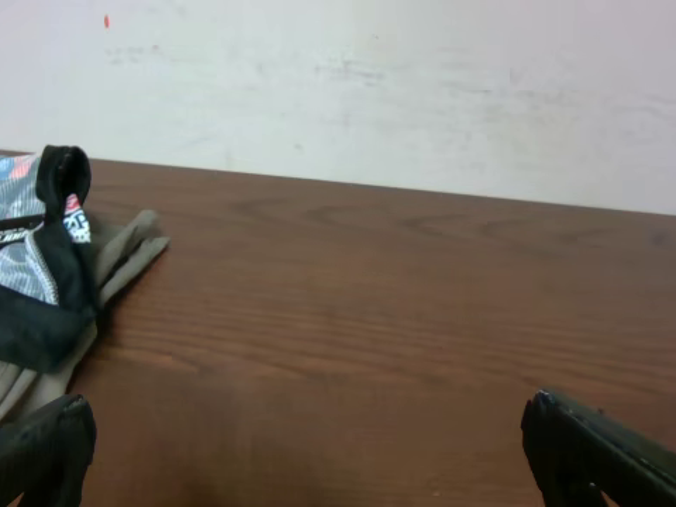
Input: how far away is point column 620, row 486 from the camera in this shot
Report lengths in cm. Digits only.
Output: 7.1
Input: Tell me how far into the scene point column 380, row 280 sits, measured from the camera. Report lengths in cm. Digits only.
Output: 43.6
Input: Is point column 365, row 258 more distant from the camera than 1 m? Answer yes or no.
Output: No
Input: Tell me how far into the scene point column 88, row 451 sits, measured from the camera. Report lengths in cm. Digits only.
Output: 9.0
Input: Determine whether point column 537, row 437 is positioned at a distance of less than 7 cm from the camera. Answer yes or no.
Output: No
